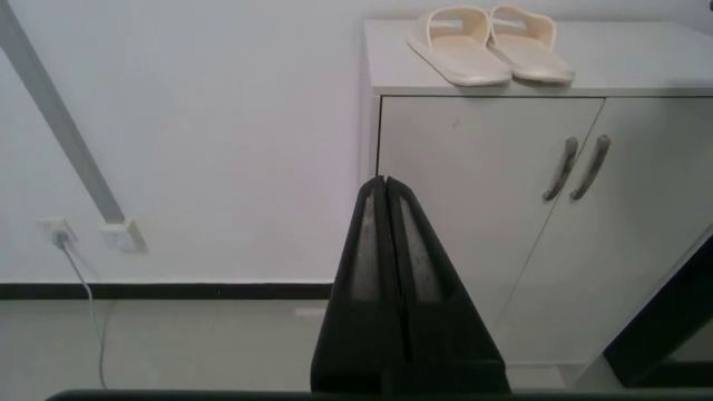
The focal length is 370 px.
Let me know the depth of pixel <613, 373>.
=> ~80.7 cm
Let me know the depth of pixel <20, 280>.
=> ~85.3 cm
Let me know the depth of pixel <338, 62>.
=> ~55.6 cm
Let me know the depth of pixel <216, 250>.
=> ~80.6 cm
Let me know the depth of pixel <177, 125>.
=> ~61.2 cm
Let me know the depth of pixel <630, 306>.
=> ~57.9 cm
